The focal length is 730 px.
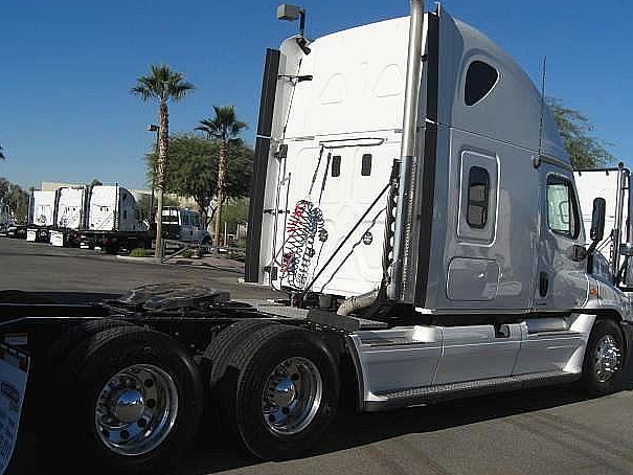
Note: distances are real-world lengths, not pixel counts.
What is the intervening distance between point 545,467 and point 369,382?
5.13 feet

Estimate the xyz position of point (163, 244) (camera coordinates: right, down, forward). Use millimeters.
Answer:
(-6463, 288, 31001)

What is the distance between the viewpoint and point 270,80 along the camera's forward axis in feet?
25.6

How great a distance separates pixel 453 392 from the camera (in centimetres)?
672

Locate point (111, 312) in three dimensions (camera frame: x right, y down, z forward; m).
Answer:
(-1.64, 0.60, 5.88)

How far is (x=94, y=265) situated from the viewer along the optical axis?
26.2 metres

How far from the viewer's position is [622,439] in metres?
6.91

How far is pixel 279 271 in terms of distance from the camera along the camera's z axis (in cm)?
781

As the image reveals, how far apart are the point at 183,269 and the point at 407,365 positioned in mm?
21840

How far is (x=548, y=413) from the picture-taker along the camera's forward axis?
7.90 meters

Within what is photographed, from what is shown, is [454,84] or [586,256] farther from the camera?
[586,256]

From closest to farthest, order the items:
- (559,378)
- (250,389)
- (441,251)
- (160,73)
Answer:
(250,389)
(441,251)
(559,378)
(160,73)

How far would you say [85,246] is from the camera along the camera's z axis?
1540 inches

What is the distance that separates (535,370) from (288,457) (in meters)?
3.50

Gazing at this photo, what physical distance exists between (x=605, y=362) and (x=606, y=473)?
3.31 meters

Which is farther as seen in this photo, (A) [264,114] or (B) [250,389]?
(A) [264,114]

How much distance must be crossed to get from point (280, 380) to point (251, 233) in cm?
257

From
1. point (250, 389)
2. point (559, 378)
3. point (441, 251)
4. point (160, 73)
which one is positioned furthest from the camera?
point (160, 73)

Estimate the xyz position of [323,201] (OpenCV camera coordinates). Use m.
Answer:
(0.07, -0.37, 7.48)

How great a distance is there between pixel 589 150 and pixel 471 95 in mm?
27705

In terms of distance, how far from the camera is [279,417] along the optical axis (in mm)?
5654

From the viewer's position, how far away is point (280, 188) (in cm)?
788

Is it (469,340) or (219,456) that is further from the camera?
(469,340)
